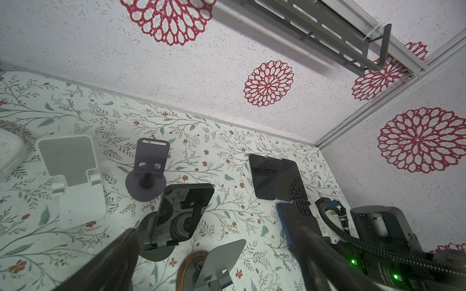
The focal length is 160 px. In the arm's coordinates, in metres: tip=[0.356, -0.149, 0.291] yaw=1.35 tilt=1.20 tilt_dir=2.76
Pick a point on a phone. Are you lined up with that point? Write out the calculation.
Phone: at (185, 211)
Going straight down, the gripper lands at: (159, 273)
Error right in the image ≈ 0.004 m
Error up in the image ≈ 0.059 m
Image right, in the arm's axes = (cos(yaw), sin(yaw)) = (cos(1.35), sin(1.35)) = (0.219, 0.976)
Image up, in the arm's axes = (-sin(yaw), cos(yaw)) = (-0.976, 0.219)
Move = error right × image right + error up × image up = 0.004 × (0.219, 0.976) + 0.059 × (-0.976, 0.219) = (-0.057, 0.017) m
New position = tip + move = (0.356, -0.149) + (-0.057, 0.017) = (0.299, -0.132) m
Length of the move = √((-0.057)² + 0.017²) = 0.059 m
Lined up (within 0.02 m)? 0.059 ≥ 0.02, so no
